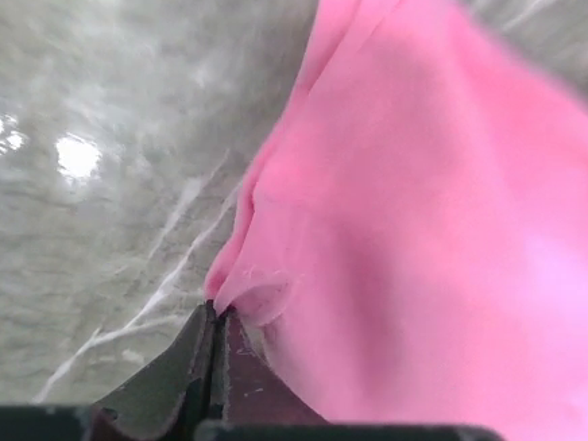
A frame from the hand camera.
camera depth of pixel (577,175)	191mm
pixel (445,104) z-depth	171mm
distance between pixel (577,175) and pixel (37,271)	191mm
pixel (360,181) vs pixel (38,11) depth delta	30mm
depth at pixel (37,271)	179mm
